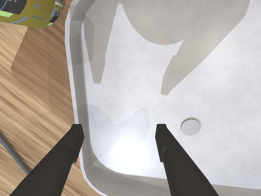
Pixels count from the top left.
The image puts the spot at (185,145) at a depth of 160 mm.
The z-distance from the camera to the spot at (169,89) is 141 mm.
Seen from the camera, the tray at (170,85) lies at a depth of 139 mm.
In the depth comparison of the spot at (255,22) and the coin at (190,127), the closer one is the spot at (255,22).
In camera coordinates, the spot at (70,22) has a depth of 111 mm.
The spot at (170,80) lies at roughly 137 mm from the camera.
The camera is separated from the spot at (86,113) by 160 mm.
